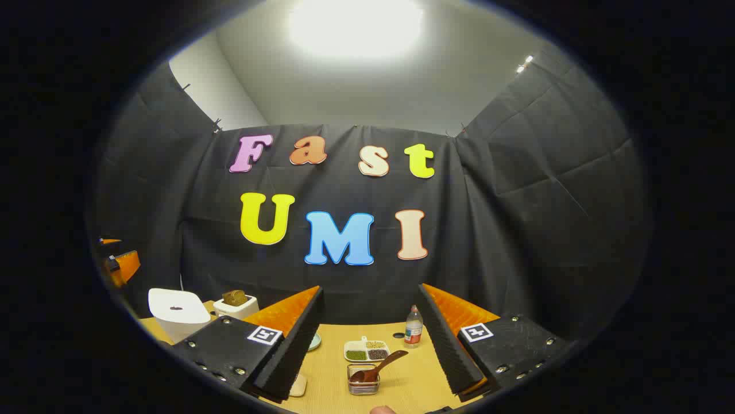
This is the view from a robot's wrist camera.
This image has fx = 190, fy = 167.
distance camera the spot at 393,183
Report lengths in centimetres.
106.0 cm

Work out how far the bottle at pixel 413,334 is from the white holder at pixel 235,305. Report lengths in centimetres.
66.5 cm

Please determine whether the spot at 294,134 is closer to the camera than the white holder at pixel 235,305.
no

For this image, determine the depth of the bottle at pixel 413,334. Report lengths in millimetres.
495 mm

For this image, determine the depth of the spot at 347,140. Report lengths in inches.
44.0 in

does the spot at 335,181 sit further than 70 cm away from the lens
yes

